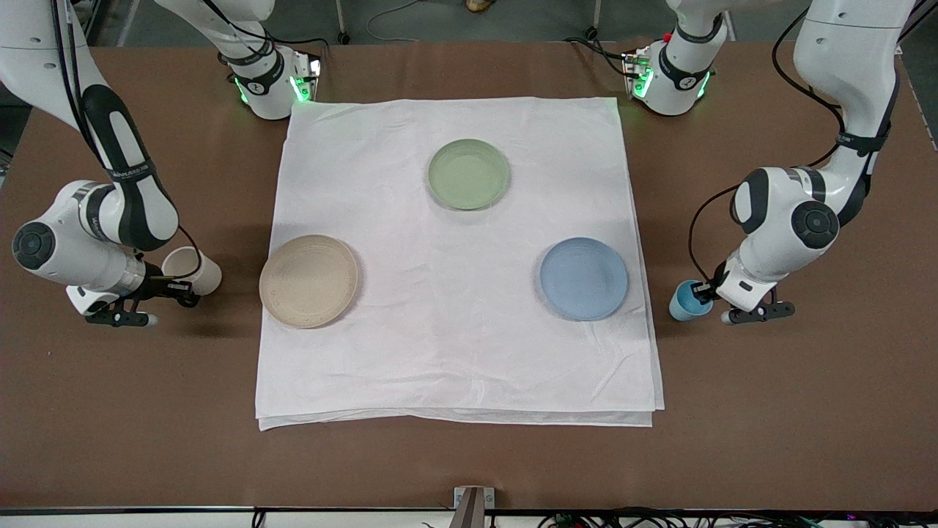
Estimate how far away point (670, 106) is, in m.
1.25
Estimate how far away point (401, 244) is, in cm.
114.8
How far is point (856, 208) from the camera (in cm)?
74.4
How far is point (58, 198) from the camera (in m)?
0.76
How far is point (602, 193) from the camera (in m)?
1.19
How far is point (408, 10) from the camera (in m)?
2.49
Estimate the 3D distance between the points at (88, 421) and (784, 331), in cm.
151.9
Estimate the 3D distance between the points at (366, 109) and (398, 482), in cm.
91.4
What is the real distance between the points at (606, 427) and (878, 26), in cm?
78.8
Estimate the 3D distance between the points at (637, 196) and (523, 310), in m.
0.41
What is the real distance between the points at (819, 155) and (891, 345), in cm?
48.9
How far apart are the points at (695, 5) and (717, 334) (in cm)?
68.8
